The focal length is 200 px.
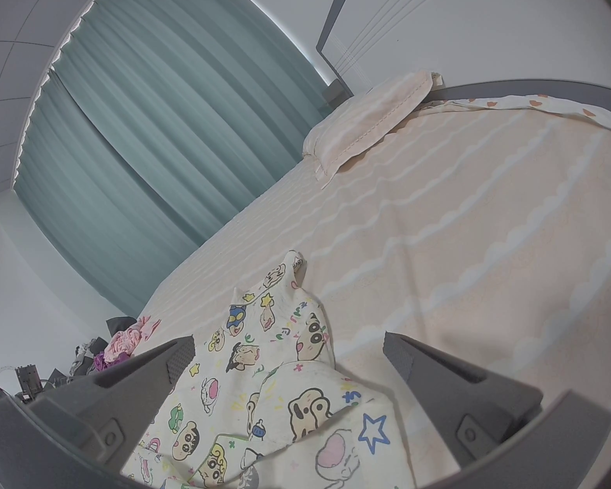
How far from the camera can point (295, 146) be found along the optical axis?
53.54 inches

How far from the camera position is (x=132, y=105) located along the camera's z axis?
0.99 m

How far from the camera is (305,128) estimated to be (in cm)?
131.0

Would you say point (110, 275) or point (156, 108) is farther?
point (110, 275)

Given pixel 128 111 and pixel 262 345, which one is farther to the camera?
pixel 128 111

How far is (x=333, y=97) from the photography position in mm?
1065

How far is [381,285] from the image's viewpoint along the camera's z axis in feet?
0.64

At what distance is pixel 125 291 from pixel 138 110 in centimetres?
191.9

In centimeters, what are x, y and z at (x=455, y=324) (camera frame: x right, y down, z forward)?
(11.1, 5.8, 12.6)

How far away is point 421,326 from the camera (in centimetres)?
14.0

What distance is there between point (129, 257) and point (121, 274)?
0.30 metres

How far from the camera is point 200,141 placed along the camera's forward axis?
48.47 inches

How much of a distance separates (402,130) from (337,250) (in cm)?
38.5

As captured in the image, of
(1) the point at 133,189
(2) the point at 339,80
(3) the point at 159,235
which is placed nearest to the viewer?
(2) the point at 339,80

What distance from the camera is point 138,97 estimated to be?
97.0 centimetres

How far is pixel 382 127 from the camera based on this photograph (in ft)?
1.55

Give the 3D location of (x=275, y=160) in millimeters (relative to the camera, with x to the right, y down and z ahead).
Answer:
(-209, -608, 1377)

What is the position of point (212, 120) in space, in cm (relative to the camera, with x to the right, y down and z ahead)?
(-63.4, -87.5, 117.7)

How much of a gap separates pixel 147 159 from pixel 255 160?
0.88m

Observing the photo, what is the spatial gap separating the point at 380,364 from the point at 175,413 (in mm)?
298

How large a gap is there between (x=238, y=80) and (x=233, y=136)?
39.8 centimetres

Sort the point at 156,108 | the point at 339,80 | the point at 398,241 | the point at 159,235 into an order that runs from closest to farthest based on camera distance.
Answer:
the point at 398,241 → the point at 339,80 → the point at 156,108 → the point at 159,235
